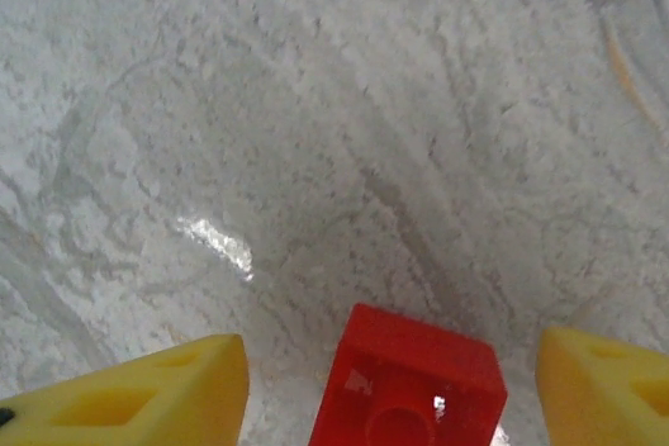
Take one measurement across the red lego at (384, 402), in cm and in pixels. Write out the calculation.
Real size ≈ 3.1 cm
Edges: (327, 385), (492, 435)
Size in the image = sqrt((492 - 327)^2 + (435 - 385)^2) = 172 px
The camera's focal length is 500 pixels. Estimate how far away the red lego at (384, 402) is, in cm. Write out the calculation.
Distance from the camera = focal length * real size / size in the image = 500 * 3.1 / 172 = 9.0 cm
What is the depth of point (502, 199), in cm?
10.8
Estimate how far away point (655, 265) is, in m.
0.11
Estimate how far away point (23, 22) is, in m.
0.11
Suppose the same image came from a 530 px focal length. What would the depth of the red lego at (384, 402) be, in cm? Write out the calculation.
Distance from the camera = focal length * real size / size in the image = 530 * 3.1 / 172 = 9.6 cm
